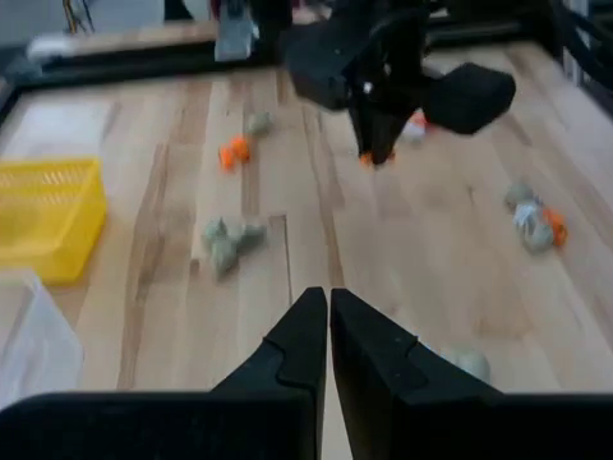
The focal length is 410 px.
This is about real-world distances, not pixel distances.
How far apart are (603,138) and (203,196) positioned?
42.0 centimetres

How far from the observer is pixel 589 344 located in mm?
297

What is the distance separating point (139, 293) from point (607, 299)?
0.370 meters

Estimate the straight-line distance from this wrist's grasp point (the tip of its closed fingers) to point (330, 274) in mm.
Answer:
239

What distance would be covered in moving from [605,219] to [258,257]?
308 mm

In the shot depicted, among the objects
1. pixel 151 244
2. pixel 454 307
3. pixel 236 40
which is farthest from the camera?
pixel 236 40

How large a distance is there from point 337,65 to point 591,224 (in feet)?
0.900

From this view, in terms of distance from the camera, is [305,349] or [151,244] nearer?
[305,349]

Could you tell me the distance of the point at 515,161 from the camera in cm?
42.5

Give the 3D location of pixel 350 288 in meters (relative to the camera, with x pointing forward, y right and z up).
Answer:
(0.337, 0.035, -0.047)

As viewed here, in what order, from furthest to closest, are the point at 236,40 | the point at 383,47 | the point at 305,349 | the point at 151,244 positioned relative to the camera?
1. the point at 236,40
2. the point at 151,244
3. the point at 383,47
4. the point at 305,349

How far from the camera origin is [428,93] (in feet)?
0.905

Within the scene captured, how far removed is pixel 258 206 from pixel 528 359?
256 millimetres

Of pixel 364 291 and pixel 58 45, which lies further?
pixel 58 45

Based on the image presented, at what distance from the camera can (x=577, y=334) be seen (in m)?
0.302

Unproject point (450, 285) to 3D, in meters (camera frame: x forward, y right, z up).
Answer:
(0.334, 0.114, -0.045)

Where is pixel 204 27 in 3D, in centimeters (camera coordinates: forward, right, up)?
(64.4, -16.0, 31.8)

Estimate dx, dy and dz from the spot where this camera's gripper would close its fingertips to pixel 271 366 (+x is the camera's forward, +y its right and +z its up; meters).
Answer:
(-0.045, -0.011, -0.001)

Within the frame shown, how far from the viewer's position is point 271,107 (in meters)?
0.512

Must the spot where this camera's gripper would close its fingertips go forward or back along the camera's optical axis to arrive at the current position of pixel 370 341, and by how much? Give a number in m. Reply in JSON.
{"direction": "back", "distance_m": 0.035}

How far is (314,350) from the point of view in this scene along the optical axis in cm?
7.1

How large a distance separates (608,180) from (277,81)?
391 millimetres

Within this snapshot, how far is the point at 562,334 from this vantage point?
0.993 feet

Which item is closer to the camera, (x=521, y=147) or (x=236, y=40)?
(x=521, y=147)

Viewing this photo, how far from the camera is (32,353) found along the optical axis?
0.788 feet

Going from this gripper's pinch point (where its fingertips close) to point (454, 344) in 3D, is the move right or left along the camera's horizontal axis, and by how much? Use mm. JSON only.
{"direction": "right", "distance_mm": 100}

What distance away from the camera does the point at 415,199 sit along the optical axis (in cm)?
39.7
